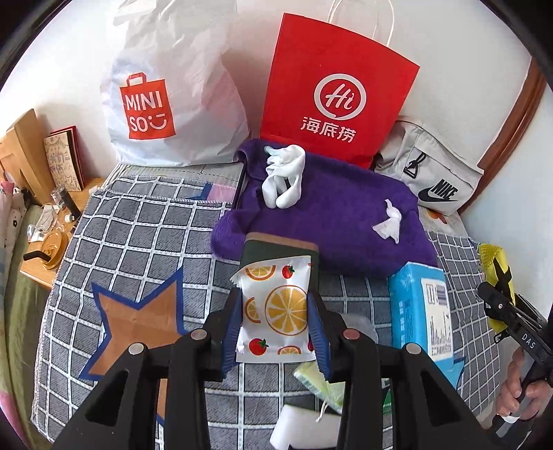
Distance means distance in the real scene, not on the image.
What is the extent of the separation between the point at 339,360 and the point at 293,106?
343mm

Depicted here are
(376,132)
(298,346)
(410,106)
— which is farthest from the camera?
(410,106)

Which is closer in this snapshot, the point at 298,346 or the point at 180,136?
the point at 298,346

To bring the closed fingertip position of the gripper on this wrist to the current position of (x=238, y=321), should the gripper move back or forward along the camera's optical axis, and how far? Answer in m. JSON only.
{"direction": "back", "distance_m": 0.027}

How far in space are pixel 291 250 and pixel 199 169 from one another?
22.8 centimetres

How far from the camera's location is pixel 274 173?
0.913 feet

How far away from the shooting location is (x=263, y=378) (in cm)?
19.1

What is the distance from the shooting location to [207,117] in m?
0.240

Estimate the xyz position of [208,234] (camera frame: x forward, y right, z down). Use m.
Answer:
(0.267, -0.083, -0.008)

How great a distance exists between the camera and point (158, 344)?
0.185 meters

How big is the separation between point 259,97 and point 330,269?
34.0cm

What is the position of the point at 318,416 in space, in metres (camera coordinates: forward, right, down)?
(0.150, 0.044, 0.171)

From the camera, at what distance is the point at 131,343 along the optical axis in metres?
0.177

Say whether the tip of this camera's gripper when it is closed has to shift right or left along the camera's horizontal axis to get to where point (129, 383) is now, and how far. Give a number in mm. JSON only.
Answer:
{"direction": "left", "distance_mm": 46}

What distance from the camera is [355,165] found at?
368mm

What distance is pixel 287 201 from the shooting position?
0.920ft

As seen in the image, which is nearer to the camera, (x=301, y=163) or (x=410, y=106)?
(x=301, y=163)

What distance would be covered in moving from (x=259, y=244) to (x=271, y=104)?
238 millimetres

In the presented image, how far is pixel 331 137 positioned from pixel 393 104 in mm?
132

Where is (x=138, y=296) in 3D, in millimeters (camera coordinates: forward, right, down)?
(206, -157, 65)

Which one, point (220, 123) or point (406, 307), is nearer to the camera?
point (406, 307)

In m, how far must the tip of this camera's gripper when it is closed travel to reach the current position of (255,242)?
0.088

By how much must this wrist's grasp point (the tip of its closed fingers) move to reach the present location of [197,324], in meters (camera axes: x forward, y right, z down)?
(0.077, -0.082, 0.056)

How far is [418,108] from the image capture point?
1.137ft

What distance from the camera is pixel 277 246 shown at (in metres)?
0.211

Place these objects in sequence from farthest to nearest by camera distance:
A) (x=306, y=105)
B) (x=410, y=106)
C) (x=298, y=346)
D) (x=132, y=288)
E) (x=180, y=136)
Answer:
(x=410, y=106) > (x=306, y=105) > (x=180, y=136) > (x=132, y=288) > (x=298, y=346)

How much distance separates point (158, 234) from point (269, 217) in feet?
0.506
